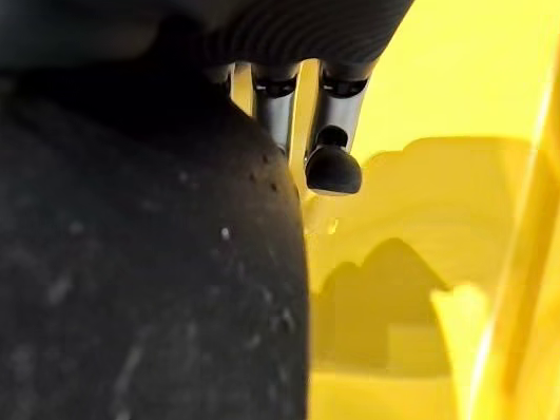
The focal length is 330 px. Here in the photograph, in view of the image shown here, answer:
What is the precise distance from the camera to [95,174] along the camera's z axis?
4.5 cm

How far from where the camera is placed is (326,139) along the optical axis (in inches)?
4.73

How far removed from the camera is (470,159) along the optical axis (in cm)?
15.5

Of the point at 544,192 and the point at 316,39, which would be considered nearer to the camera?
the point at 316,39

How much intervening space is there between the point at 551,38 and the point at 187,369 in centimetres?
18.5

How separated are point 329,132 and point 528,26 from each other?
10.4cm

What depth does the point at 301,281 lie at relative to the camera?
0.07m

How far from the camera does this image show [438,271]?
150mm

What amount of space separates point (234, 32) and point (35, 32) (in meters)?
0.03

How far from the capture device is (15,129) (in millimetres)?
41

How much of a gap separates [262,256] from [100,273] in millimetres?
28

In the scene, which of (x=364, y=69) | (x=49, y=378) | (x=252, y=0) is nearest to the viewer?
(x=49, y=378)

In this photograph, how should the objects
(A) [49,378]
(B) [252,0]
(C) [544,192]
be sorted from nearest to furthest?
(A) [49,378] < (B) [252,0] < (C) [544,192]

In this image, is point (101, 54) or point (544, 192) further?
point (544, 192)

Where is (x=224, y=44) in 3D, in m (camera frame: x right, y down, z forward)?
(-0.011, -0.033, 0.066)

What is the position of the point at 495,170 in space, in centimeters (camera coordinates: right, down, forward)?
(9.1, -1.7, 15.1)

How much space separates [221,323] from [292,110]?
0.295 feet

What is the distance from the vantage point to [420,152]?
0.16 metres

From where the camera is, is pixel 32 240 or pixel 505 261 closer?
pixel 32 240

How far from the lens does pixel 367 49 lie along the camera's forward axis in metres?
0.08

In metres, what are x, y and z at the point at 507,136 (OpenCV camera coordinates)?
(0.096, -0.031, 0.151)

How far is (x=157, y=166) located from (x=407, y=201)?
5.14 inches

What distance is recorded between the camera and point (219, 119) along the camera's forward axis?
67 mm
